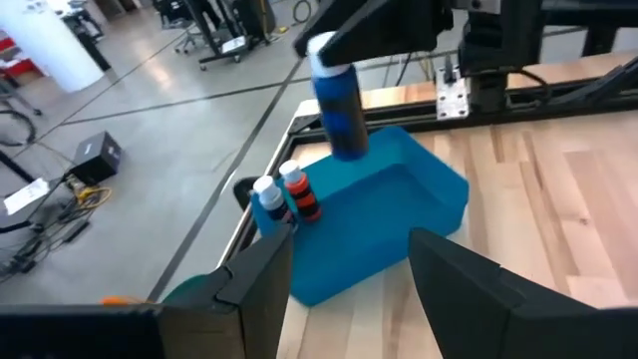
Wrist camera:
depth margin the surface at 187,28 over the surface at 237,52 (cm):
85
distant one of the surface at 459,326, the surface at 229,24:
surface at 229,24
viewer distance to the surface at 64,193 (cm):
272
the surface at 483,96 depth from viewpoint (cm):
52
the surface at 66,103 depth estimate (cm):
473
